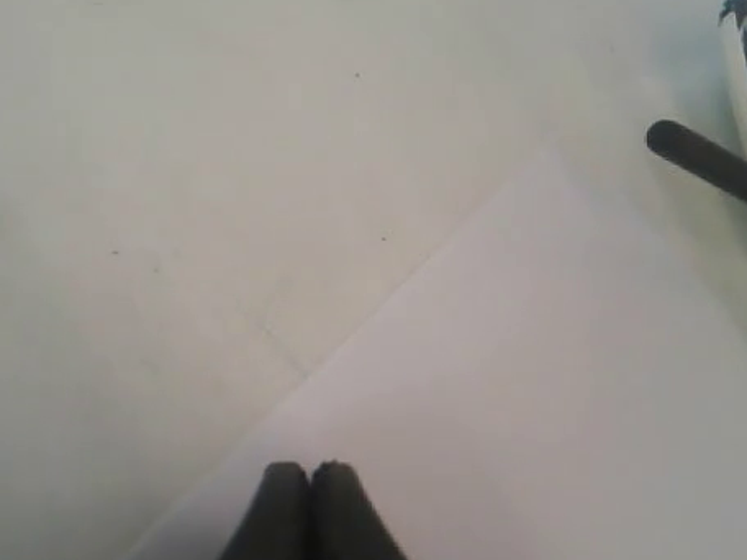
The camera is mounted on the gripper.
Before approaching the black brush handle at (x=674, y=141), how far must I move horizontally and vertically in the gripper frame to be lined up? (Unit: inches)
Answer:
It's 3.8 inches to the right and 1.5 inches up in the gripper's frame.
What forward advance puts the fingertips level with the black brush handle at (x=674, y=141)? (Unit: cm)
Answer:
The black brush handle at (x=674, y=141): 11.4 centimetres.
